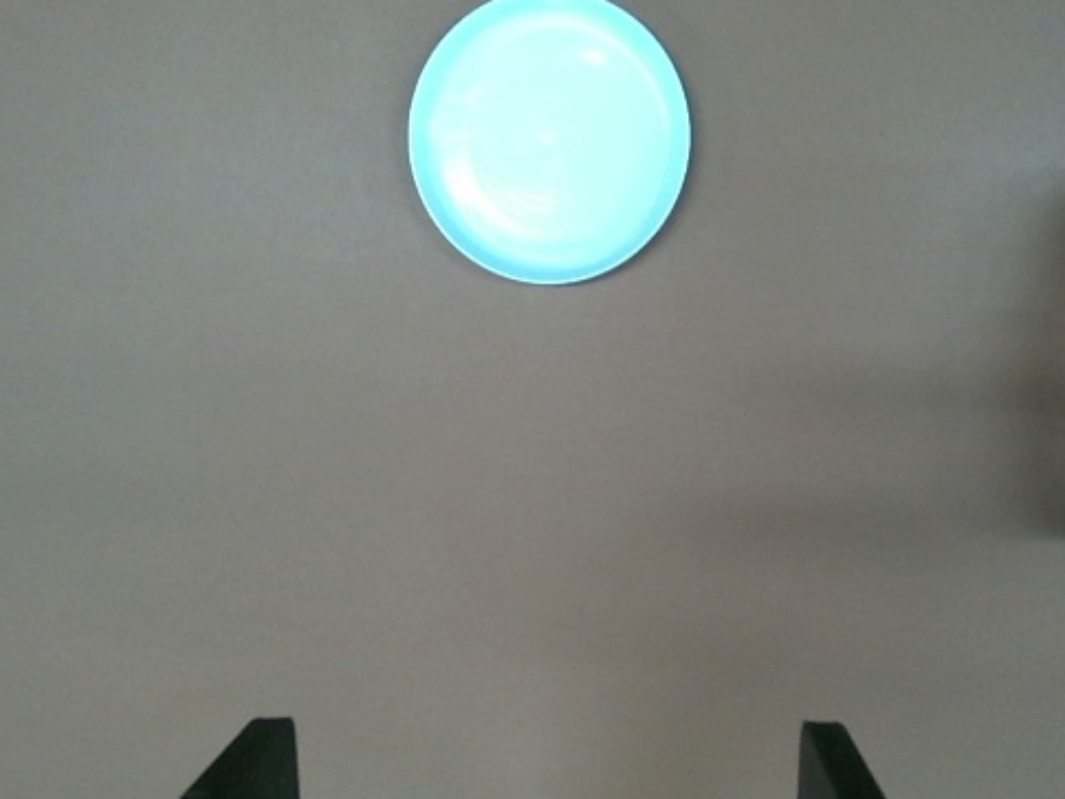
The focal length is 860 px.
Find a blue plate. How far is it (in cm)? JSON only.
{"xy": [551, 135], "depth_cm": 56.6}
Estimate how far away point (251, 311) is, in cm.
60.5
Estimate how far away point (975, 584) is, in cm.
62.2
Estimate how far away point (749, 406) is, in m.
0.603
